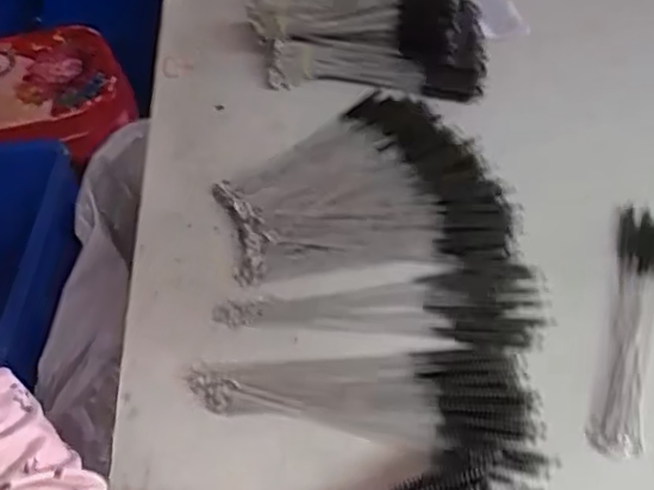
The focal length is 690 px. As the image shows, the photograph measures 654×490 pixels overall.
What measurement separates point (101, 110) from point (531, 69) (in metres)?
0.60

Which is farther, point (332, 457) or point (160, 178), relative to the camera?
point (160, 178)

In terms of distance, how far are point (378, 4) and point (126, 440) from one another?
1.424 ft

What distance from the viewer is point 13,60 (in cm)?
113.6

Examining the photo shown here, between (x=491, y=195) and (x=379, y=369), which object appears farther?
(x=491, y=195)

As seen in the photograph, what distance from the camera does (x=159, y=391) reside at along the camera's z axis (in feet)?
1.47

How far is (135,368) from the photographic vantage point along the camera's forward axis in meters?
0.46

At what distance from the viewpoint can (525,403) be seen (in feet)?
1.36

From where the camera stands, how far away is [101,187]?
3.092ft

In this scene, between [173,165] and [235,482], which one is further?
[173,165]

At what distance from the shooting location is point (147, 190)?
1.907ft

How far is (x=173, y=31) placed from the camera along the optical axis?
779 mm

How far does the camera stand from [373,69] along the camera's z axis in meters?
0.65

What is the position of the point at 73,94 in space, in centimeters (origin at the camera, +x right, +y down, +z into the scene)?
(-39.5, -23.5, 107.0)

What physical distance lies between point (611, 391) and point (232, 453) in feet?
0.77

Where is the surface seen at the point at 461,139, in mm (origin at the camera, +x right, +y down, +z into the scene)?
(110, -86, 570)

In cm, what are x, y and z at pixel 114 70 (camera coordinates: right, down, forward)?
(-34.3, -28.2, 111.2)

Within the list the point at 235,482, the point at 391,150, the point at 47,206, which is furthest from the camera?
the point at 47,206

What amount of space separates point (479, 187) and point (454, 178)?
0.075ft

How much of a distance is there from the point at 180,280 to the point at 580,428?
29.0 cm

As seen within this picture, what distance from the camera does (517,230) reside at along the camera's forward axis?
0.51 meters

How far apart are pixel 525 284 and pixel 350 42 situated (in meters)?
0.29

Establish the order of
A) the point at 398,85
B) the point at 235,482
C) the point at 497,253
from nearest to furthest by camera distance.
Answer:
the point at 235,482 → the point at 497,253 → the point at 398,85
